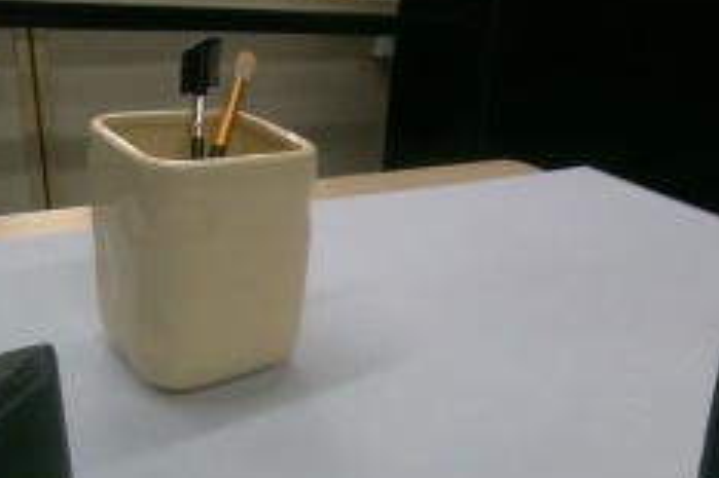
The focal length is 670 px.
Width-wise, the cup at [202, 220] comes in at 94 millimeters.
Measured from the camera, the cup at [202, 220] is 262 millimeters away.
